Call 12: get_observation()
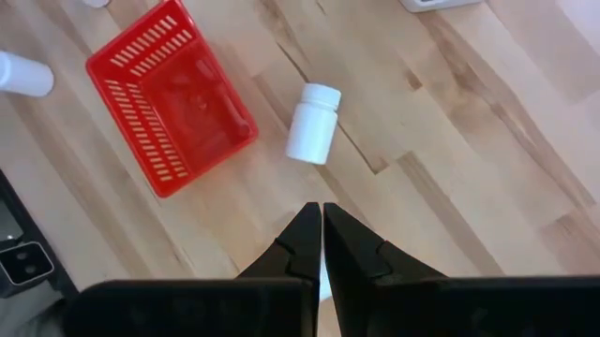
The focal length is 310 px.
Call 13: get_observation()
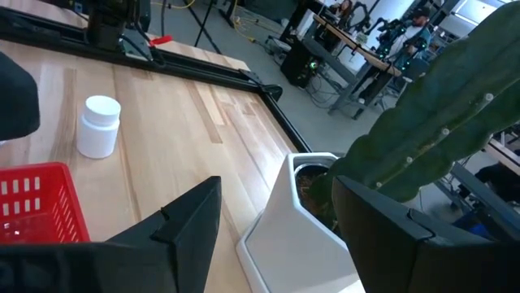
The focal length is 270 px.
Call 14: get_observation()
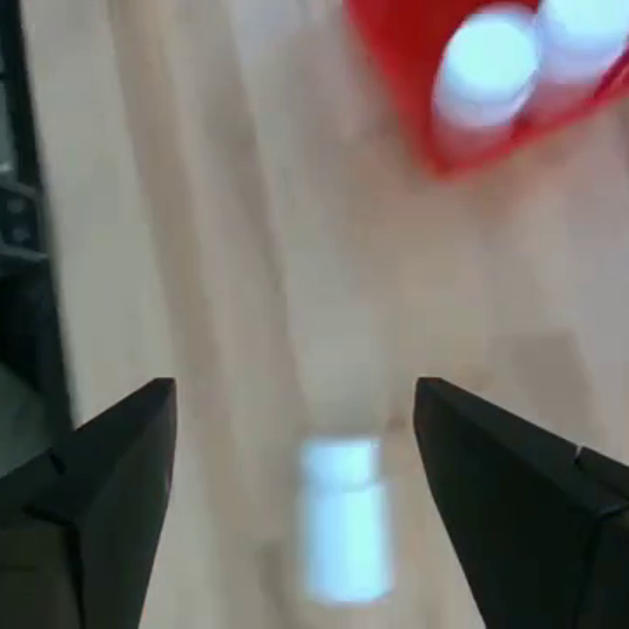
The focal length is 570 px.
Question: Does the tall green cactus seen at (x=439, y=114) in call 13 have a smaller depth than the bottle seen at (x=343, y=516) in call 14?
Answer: Yes.

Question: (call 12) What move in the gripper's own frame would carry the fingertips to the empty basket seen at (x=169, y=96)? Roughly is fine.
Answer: Left by 154 mm; up by 10 mm; forward by 245 mm.

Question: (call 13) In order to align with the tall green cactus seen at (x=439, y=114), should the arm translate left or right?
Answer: Right.

